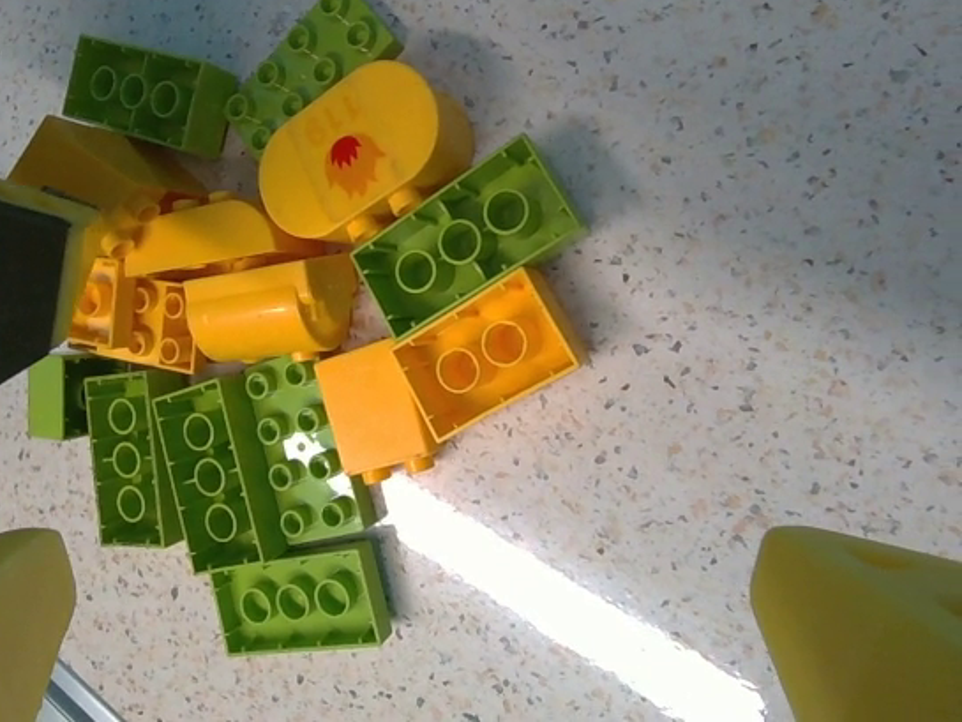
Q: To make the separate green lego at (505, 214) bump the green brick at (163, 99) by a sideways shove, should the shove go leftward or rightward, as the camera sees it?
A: Leftward.
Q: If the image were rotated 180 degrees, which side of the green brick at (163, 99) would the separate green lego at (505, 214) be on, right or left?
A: Left.
